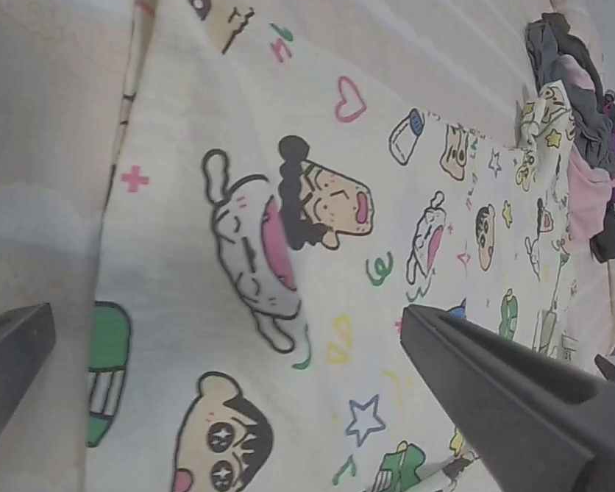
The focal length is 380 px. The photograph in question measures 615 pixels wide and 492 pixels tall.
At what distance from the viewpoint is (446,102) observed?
0.269 m

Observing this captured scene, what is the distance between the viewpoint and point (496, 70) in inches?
15.01

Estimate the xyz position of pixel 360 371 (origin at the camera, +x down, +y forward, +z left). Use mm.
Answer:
(57, 178, -25)

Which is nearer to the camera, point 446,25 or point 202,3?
point 202,3

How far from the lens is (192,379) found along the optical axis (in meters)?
0.115

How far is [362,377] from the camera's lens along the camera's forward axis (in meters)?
0.179

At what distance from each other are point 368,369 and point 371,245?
0.189 ft

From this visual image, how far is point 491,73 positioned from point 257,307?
1.228 ft

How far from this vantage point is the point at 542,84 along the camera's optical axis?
0.511 meters

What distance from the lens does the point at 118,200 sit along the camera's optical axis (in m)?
0.101

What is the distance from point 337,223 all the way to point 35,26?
138 mm

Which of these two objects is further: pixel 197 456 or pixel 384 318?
pixel 384 318

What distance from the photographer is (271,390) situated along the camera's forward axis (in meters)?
0.135

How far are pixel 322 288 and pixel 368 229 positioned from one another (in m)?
0.041

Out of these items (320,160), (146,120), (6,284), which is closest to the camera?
(6,284)

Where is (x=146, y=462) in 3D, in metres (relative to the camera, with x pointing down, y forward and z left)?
(0.064, 0.101, 0.042)

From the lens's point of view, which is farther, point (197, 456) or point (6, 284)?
point (197, 456)

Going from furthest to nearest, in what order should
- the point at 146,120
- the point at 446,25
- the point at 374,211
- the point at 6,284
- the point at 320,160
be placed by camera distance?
the point at 446,25 → the point at 374,211 → the point at 320,160 → the point at 146,120 → the point at 6,284

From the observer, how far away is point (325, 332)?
16.3 centimetres

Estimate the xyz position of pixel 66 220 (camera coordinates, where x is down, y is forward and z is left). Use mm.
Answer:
(-4, 91, 64)

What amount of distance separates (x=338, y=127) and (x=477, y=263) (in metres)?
0.172

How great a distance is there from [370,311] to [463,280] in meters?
0.109

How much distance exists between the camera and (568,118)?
43.1 cm
